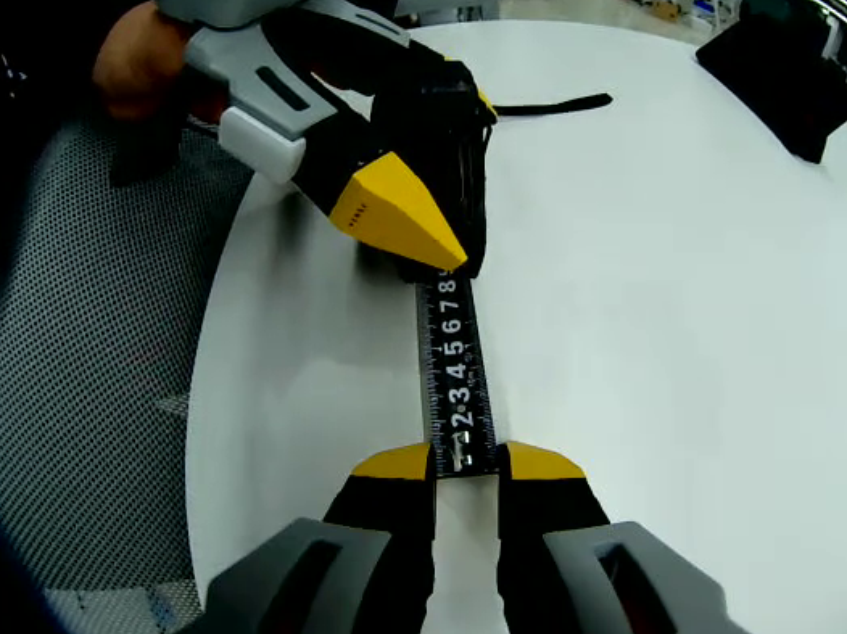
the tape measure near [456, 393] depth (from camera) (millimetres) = 117
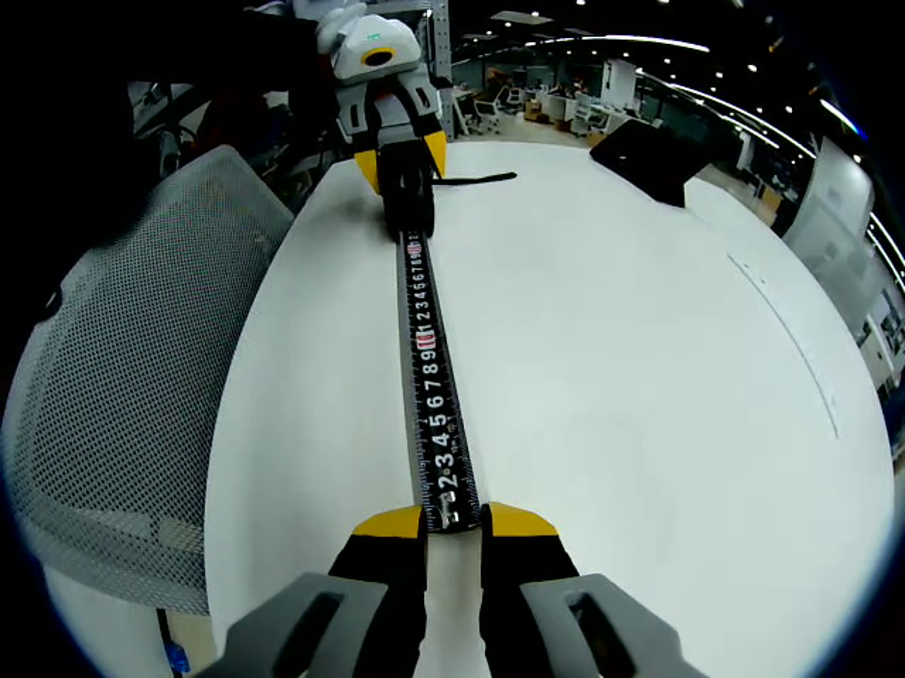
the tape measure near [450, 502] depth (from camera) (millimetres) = 114
